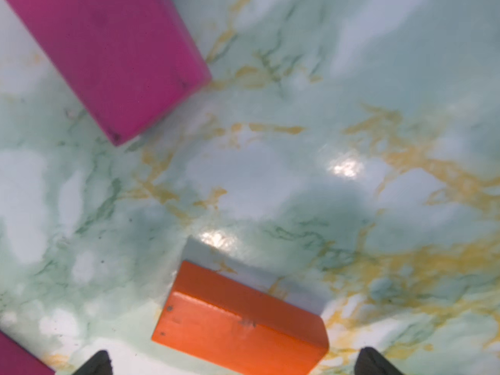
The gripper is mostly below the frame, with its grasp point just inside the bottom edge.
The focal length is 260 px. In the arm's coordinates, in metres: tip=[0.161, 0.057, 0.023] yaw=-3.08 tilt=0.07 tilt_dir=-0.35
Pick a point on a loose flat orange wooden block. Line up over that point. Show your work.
Loose flat orange wooden block: pixel (243, 324)
Going straight down, the gripper lands at: (229, 356)
Offset right in the picture ≈ 0.005 m
Offset up in the picture ≈ 0.017 m
Picture right, in the arm's axes = (cos(yaw), sin(yaw)) = (cos(-3.08), sin(-3.08)) = (-0.998, -0.062)
Picture up, in the arm's axes = (-sin(yaw), cos(yaw)) = (0.062, -0.998)
Move = offset right · picture right + offset up · picture up = 0.005 · (-0.998, -0.062) + 0.017 · (0.062, -0.998) = (-0.004, -0.017) m
Goal = tip + move = (0.161, 0.057) + (-0.004, -0.017) = (0.157, 0.040) m
Length of the move = √((-0.004)² + (-0.017)²) = 0.017 m
Already lined up (within 0.02 m)? 0.017 < 0.02, so yes
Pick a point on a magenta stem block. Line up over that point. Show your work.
Magenta stem block: pixel (116, 56)
Going straight down, the gripper lands at: (229, 356)
Offset right in the picture ≈ -0.026 m
Offset up in the picture ≈ 0.092 m
Picture right, in the arm's axes = (cos(yaw), sin(yaw)) = (cos(-3.08), sin(-3.08)) = (-0.998, -0.062)
Picture up, in the arm's axes = (-sin(yaw), cos(yaw)) = (0.062, -0.998)
Move = offset right · picture right + offset up · picture up = -0.026 · (-0.998, -0.062) + 0.092 · (0.062, -0.998) = (0.032, -0.090) m
Goal = tip + move = (0.161, 0.057) + (0.032, -0.090) = (0.193, -0.033) m
Length of the move = √(0.032² + (-0.090)²) = 0.096 m
Already lined up (within 0.02 m)? 0.096 ≥ 0.02, so no
